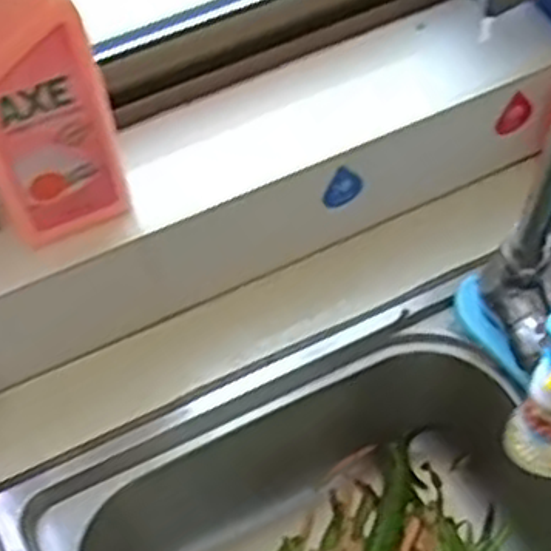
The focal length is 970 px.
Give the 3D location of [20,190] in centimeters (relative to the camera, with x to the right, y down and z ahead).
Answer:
(-16.5, -5.4, 64.4)

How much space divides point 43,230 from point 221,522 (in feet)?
1.095

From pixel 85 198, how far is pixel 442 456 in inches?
16.36

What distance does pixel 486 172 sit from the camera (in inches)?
32.61

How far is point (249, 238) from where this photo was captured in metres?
0.895

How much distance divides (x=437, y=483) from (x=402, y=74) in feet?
1.213

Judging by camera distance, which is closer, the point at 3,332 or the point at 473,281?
the point at 473,281

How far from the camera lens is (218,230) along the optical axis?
2.932ft

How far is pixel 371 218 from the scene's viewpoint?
34.36 inches

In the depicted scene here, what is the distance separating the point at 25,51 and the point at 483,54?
43.8 cm

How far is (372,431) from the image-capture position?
0.888 metres

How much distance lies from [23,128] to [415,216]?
387 mm

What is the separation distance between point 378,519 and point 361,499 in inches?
1.04

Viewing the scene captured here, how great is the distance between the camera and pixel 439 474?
877 millimetres

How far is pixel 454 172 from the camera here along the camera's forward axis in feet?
2.752

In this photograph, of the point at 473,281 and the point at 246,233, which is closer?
the point at 473,281

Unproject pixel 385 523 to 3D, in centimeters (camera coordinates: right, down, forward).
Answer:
(9.9, 22.4, 85.4)

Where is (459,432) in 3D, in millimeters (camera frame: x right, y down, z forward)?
(171, 147, 886)

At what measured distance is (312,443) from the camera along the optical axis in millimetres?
882

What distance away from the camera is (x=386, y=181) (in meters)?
0.860
